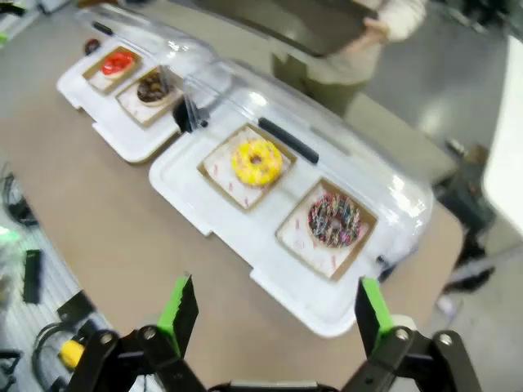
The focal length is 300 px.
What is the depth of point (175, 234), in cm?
52.9
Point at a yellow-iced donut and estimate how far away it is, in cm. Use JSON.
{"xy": [257, 161], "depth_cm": 56.3}
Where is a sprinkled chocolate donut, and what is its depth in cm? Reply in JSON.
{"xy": [335, 224], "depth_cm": 49.3}
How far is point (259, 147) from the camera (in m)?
0.552
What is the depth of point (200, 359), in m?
0.445
